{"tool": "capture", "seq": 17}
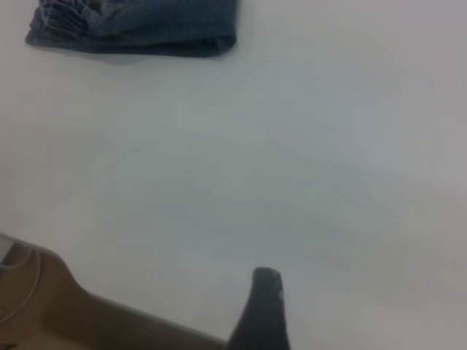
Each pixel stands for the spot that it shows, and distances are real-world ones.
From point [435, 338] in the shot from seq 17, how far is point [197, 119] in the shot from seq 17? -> About 310 mm
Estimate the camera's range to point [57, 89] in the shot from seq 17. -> About 530 mm
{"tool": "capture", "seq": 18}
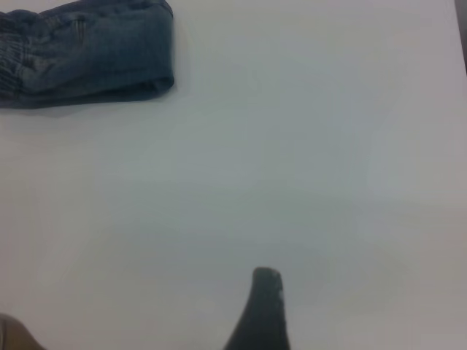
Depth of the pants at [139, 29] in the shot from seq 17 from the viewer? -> About 527 mm
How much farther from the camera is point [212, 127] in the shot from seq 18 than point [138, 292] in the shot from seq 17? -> 112 mm
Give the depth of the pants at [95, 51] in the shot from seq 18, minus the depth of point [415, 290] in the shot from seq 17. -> 150 mm
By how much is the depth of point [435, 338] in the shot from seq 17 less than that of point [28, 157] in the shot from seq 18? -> 144 mm
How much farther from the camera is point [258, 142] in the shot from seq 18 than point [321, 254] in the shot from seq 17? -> 91 mm
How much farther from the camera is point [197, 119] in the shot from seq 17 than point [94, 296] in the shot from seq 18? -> 77 mm
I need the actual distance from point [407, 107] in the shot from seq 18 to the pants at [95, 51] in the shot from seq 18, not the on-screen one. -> About 371 mm
